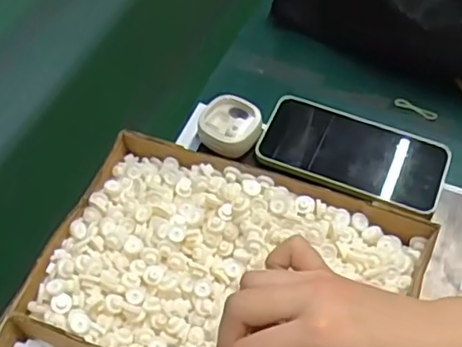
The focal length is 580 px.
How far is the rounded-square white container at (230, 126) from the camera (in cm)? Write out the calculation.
Edges: (197, 125), (262, 125)
Physical span across the line of sight ~ 5.8 cm
Span in pixels = 262 - 197 = 65 px
Distance = focal length * physical span / span in pixels = 580 * 5.8 / 65 = 51.8 cm
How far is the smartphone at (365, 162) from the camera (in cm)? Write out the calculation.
Edges: (266, 126), (443, 185)
Physical span across the line of sight ~ 16.6 cm
Span in pixels = sqrt((443 - 266)**2 + (185 - 126)**2) = 187 px
Distance = focal length * physical span / span in pixels = 580 * 16.6 / 187 = 51.5 cm
